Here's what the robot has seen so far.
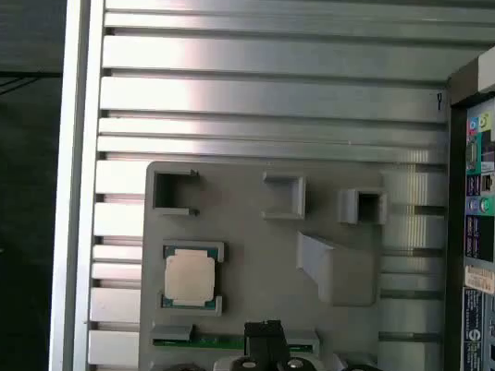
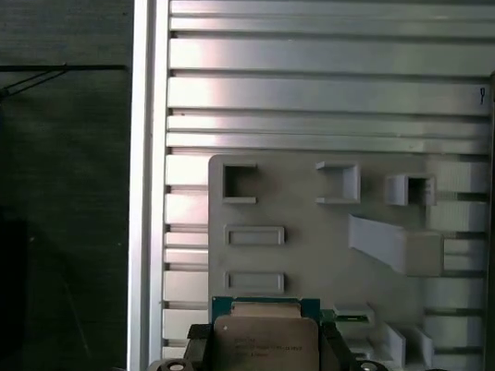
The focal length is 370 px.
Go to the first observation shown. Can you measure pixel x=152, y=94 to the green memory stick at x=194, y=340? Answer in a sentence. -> The distance is about 0.226 metres.
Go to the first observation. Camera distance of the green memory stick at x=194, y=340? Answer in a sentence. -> I'd estimate 0.311 metres.
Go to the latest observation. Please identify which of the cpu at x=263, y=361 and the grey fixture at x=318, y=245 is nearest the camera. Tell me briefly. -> Should be the cpu.
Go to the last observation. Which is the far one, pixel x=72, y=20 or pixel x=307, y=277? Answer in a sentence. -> Pixel x=72, y=20 is the farther one.
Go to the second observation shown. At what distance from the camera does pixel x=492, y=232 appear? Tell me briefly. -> Close to 0.356 metres.
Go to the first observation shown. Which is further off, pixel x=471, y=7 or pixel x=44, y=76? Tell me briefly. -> Pixel x=44, y=76, I'd say.
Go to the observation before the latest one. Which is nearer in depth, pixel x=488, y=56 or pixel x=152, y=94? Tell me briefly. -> Pixel x=488, y=56, it seems.
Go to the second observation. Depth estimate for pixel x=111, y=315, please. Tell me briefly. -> 1.198 metres or so.
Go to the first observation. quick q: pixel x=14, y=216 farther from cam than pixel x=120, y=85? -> yes
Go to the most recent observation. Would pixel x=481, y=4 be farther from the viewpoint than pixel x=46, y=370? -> no
